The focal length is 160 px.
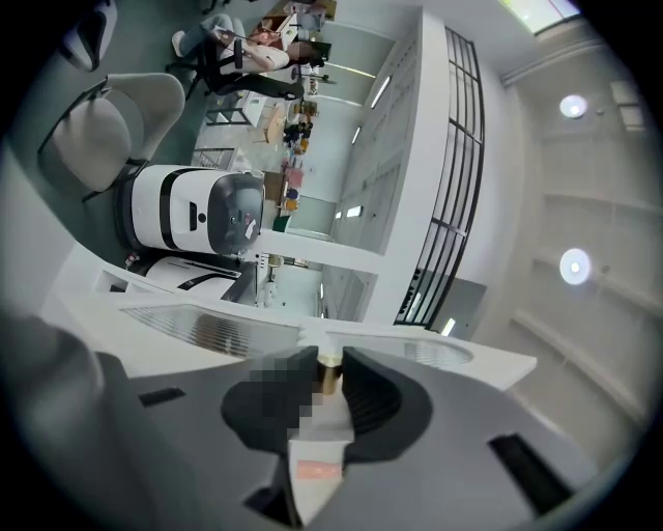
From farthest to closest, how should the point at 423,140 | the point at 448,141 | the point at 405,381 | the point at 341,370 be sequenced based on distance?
1. the point at 448,141
2. the point at 423,140
3. the point at 341,370
4. the point at 405,381

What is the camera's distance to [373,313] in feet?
6.333

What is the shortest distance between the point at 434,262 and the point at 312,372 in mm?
2540

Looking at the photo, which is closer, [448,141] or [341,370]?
[341,370]

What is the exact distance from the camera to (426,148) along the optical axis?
1444 mm

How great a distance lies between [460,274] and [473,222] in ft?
3.141

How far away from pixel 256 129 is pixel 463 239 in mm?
4515

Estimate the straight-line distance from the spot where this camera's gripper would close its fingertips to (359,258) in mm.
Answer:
1624

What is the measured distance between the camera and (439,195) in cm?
184.7

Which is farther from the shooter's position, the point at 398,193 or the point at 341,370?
the point at 398,193

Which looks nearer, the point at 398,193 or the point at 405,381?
the point at 405,381

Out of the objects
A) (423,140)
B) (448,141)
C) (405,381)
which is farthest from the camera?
(448,141)

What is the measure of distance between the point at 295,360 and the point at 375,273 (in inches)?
69.61

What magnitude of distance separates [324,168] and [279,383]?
5.919m

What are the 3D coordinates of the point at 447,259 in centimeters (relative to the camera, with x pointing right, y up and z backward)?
(178.7, 13.2, -212.9)

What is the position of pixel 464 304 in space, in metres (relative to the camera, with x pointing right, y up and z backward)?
(2.796, -0.764, -2.698)

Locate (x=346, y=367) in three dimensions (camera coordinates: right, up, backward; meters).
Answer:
(0.010, -0.069, -0.098)

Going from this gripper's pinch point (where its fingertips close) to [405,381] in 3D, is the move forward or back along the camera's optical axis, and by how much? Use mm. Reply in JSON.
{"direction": "back", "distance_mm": 45}

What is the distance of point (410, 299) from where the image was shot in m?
2.212

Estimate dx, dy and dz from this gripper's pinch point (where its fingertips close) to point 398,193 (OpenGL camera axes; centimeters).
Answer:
(75.7, 90.6, -150.4)

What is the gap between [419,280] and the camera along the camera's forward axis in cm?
214.0

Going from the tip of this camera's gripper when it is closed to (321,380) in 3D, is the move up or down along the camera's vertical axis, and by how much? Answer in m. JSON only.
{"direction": "down", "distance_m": 0.028}

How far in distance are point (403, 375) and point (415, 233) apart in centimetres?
196.9

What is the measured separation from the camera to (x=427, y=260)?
2069mm

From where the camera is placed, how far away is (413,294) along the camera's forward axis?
7.202 ft

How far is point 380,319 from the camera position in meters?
1.981

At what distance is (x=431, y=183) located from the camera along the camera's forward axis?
1.578 meters
